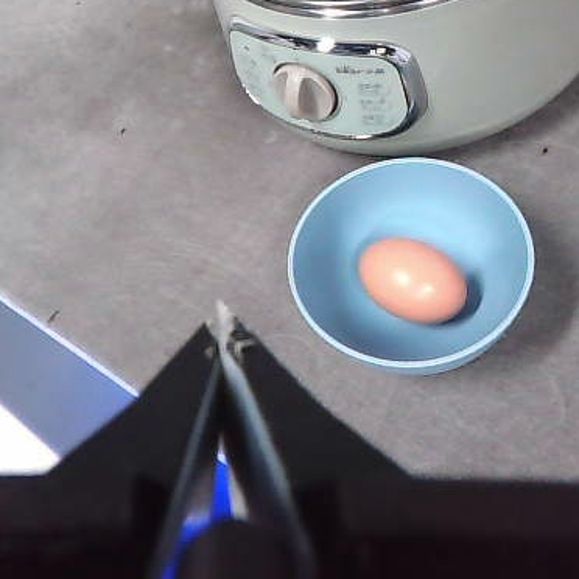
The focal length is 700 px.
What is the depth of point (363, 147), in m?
0.43
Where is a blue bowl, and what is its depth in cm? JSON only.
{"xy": [355, 217], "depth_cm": 40.4}
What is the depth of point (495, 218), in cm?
36.8
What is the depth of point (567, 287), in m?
0.38
